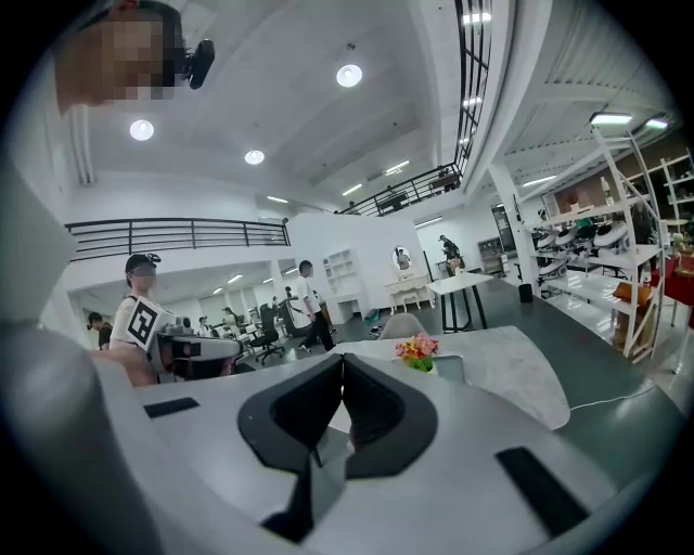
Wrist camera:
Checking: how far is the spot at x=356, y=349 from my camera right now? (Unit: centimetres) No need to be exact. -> 104 centimetres
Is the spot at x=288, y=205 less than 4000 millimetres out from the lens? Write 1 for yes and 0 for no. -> 0
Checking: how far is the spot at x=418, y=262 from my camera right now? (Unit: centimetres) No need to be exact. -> 367 centimetres
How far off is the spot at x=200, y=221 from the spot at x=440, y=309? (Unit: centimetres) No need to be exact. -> 600 centimetres
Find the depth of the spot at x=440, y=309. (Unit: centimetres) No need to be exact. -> 302 centimetres
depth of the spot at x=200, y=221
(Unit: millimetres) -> 3212 millimetres
